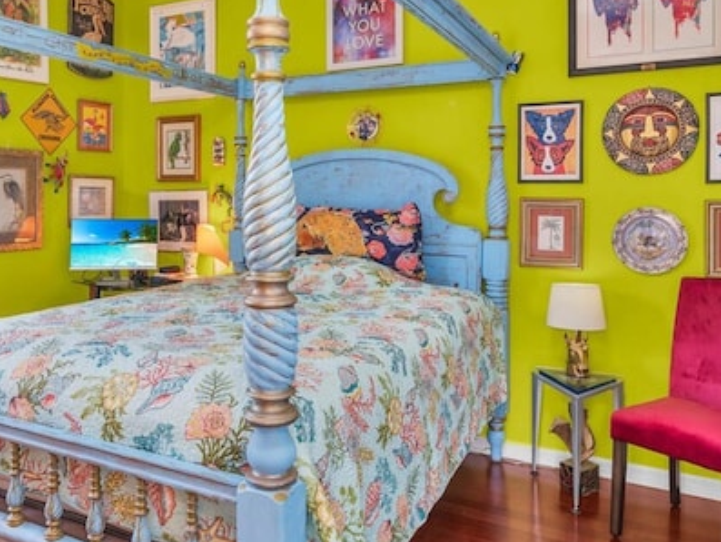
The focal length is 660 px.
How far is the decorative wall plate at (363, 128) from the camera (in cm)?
385.5
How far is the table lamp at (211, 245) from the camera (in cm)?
420.7
